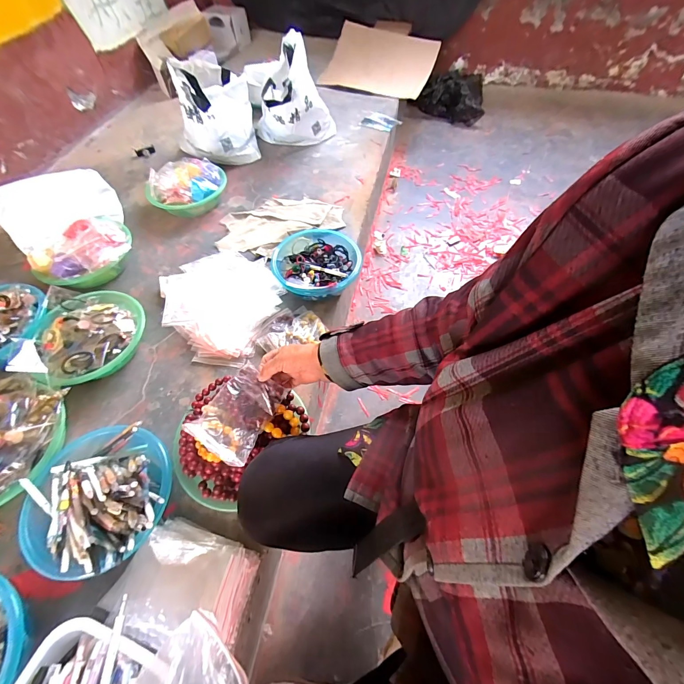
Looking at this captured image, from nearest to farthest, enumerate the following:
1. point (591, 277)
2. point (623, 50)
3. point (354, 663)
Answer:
point (591, 277)
point (354, 663)
point (623, 50)

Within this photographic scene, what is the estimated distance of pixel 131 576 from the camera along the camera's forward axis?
0.510m

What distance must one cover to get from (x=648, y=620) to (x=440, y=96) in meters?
2.075

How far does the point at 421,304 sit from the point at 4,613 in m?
0.733

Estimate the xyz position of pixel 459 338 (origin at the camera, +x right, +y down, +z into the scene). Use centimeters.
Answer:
(11.0, -0.3, 30.1)

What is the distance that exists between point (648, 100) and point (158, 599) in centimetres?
302.3

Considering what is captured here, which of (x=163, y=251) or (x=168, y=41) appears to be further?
(x=168, y=41)

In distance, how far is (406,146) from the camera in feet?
5.421

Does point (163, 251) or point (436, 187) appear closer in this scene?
point (163, 251)

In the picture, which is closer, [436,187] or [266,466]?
[266,466]

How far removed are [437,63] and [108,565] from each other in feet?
7.539

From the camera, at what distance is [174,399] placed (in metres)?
0.698

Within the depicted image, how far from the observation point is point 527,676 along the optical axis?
163 millimetres

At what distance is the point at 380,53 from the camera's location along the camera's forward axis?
1734 mm

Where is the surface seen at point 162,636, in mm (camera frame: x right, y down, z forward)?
(-269, 441, 484)

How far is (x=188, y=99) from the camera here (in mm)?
1052

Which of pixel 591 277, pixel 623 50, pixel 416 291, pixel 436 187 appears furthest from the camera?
pixel 623 50

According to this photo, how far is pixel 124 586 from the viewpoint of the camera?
19.85 inches

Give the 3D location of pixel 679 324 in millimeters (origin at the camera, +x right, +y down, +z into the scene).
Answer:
(132, -7, 126)

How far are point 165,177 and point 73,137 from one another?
697 mm

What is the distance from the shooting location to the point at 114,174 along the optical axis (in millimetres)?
1177

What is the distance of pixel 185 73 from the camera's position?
1032 millimetres

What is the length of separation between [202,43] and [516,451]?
219.6 cm
